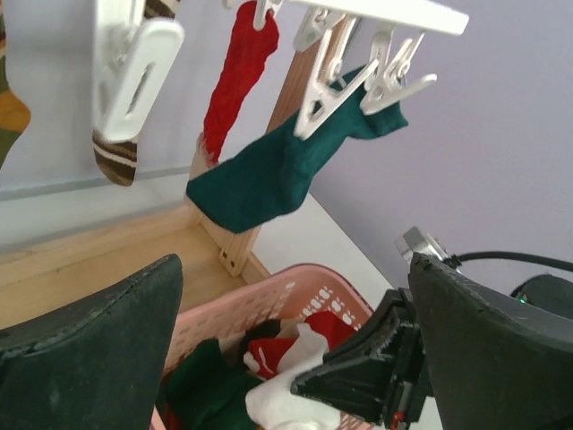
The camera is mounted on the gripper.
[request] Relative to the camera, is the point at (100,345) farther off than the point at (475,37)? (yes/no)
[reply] no
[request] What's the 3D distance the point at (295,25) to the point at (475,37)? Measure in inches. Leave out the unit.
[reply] 12.8
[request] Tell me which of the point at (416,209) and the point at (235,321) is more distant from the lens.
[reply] point at (416,209)
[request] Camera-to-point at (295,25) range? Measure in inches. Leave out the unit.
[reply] 28.9
